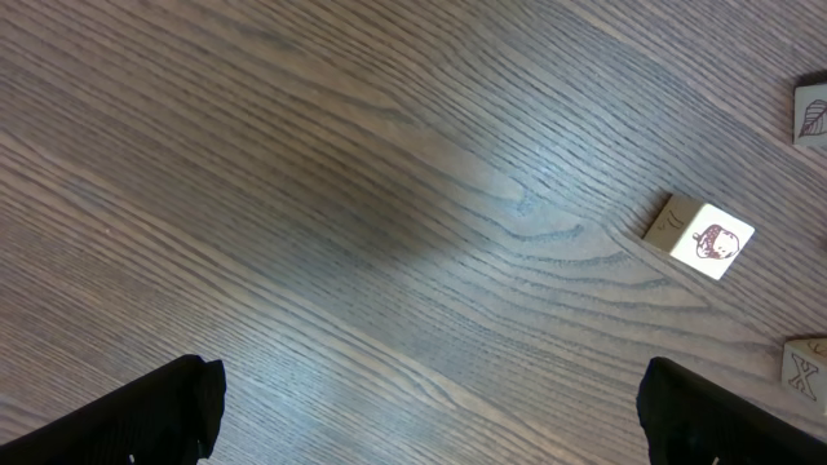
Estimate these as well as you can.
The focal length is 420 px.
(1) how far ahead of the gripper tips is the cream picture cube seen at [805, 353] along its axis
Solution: 4.5 inches.
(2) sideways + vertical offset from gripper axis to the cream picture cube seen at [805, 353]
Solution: Right by 8.8 inches / down by 3.7 inches.
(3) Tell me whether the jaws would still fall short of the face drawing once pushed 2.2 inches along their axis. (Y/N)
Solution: Y.
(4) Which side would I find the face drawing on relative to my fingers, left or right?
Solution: Right.
